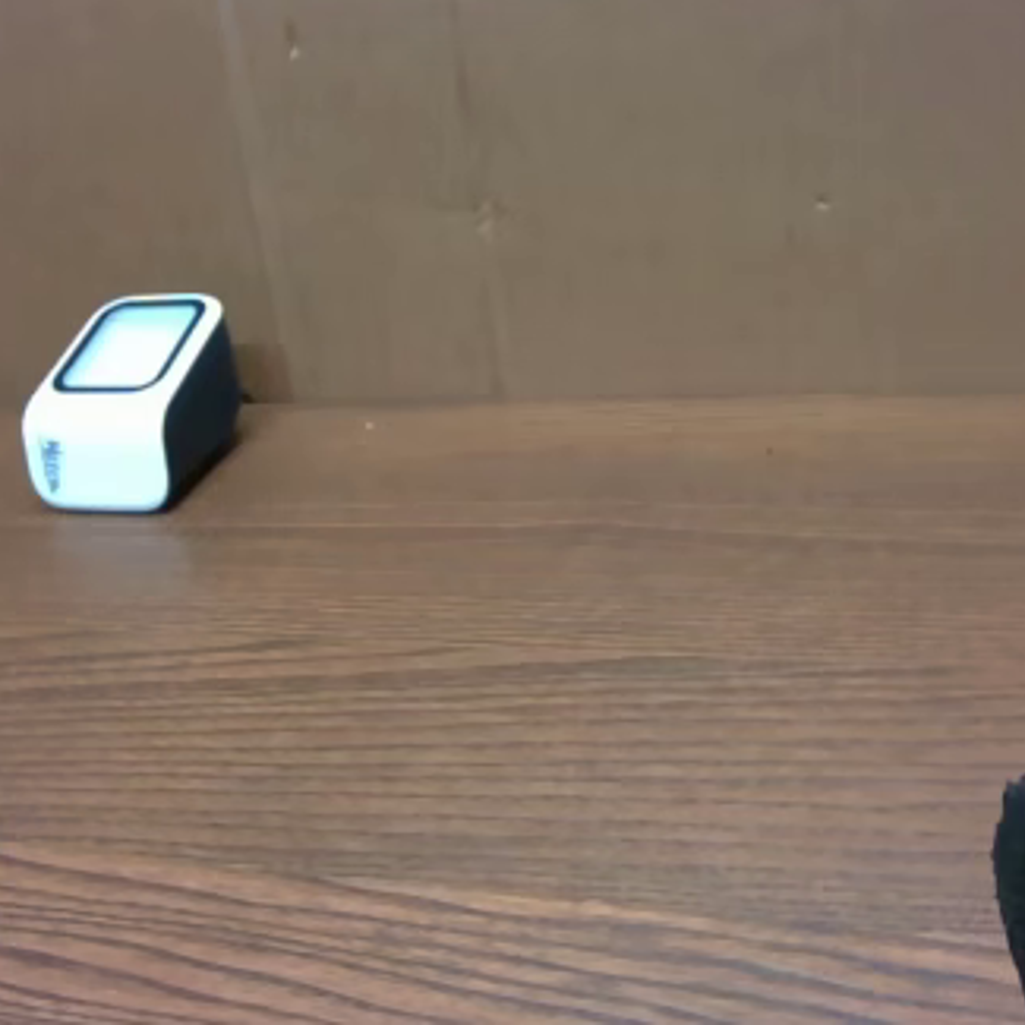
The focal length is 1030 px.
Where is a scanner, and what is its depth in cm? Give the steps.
Pixel: (127, 405)
Edge pixels: (29, 403), (241, 403)
Apparent span = 241 - 29 = 212 px
True span ≈ 11.6 cm
Depth = focal length * true span / apparent span = 1030 * 11.6 / 212 = 56.4 cm
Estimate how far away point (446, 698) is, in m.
0.396
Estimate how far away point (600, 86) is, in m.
0.559
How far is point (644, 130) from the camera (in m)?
0.564
